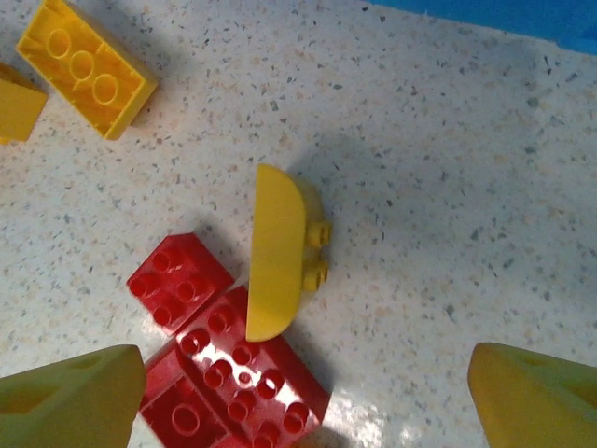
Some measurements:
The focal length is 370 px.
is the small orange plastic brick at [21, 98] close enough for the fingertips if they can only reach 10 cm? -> Nope
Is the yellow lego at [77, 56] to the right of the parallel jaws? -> Nope
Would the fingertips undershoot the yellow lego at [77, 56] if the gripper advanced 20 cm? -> Nope
